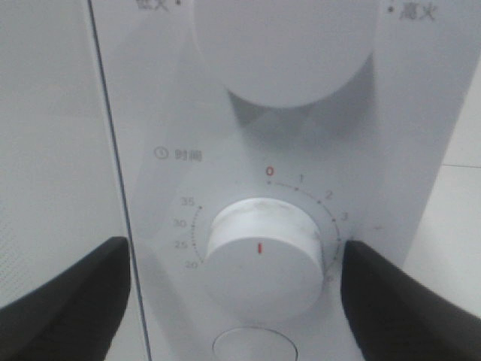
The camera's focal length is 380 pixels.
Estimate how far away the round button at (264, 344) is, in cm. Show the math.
Real size ~ 3.2 cm
Edge pixels: (213, 344), (293, 344)
Size in pixels = 293 - 213 = 80 px
Depth = focal length * real size / size in pixels = 380 * 3.2 / 80 = 15.2 cm
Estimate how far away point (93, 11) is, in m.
0.086
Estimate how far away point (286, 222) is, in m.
0.103
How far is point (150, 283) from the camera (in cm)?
13.5
